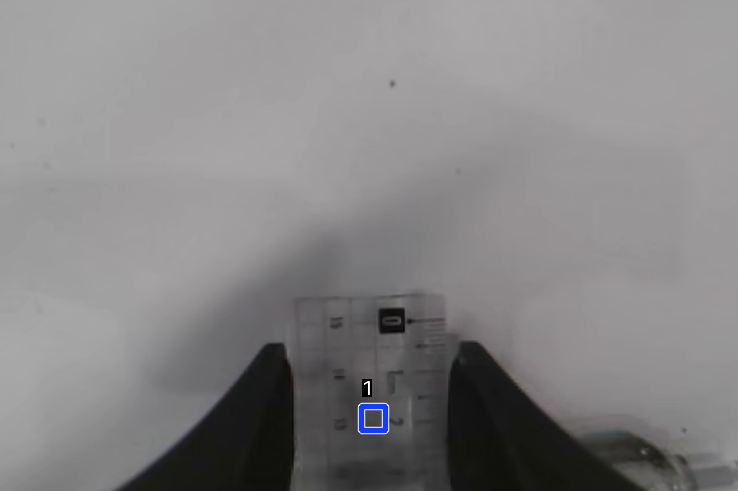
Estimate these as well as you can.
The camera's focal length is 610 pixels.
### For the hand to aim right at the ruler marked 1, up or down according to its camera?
down

